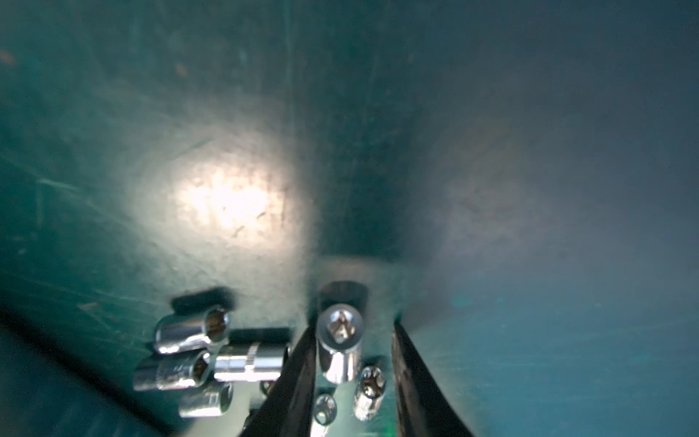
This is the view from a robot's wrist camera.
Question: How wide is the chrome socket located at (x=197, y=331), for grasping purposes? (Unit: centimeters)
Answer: 1.1 cm

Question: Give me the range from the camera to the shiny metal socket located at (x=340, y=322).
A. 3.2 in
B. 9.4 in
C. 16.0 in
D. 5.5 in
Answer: A

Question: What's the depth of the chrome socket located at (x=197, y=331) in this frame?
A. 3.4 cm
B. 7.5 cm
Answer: B

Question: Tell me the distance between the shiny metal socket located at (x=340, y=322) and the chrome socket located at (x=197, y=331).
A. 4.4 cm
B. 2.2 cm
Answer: A

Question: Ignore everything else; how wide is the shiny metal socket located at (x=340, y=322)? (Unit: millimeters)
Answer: 14 mm

